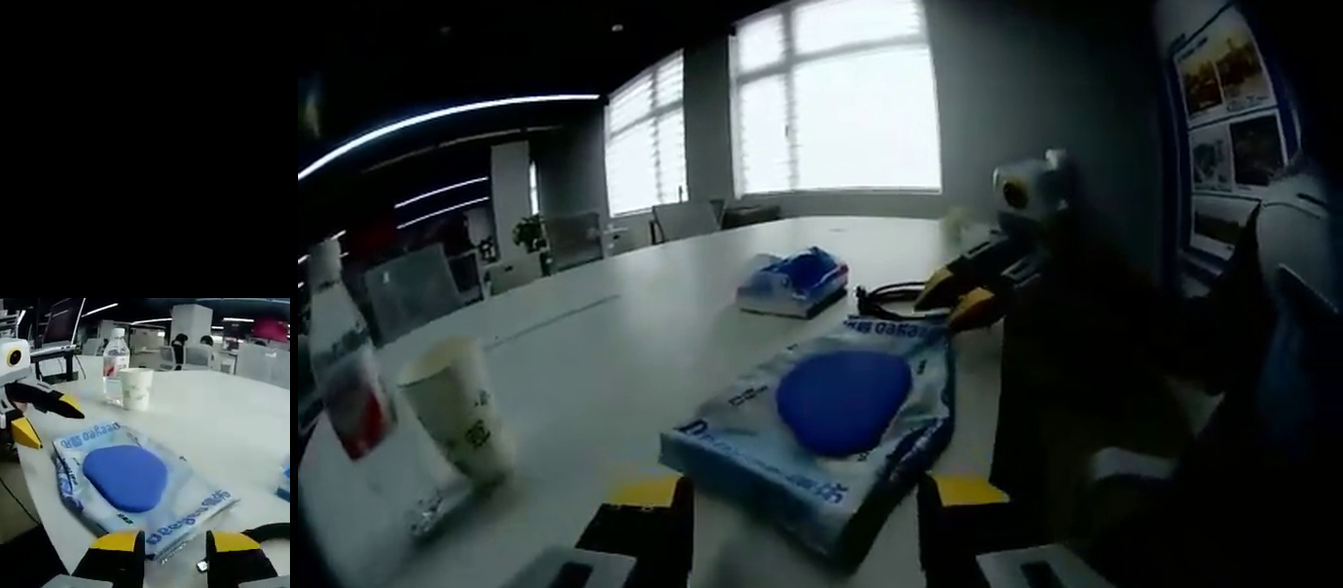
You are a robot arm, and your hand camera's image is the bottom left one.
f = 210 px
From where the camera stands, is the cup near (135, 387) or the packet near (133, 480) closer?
the packet

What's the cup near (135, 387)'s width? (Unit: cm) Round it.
about 6 cm

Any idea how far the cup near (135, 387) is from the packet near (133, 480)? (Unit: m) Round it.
about 0.25 m

